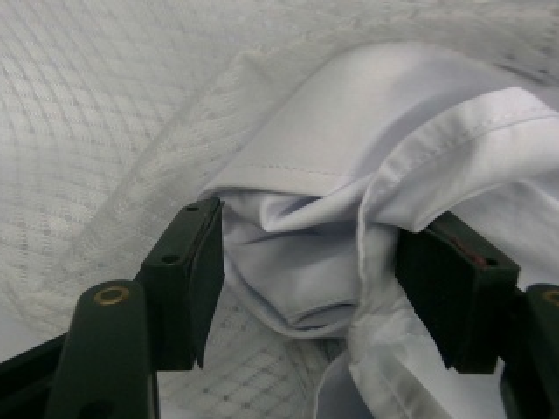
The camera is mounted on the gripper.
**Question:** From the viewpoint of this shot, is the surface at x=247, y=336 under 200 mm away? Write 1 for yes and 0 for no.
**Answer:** 1

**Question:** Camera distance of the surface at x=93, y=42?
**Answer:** Roughly 15.5 cm

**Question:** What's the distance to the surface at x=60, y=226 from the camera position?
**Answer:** Roughly 13.8 cm

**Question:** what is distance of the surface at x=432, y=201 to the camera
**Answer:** Roughly 8.4 cm

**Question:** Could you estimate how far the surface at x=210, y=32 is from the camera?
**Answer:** Roughly 16.6 cm

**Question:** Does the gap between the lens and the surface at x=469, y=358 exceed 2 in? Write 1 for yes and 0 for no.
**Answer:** 1

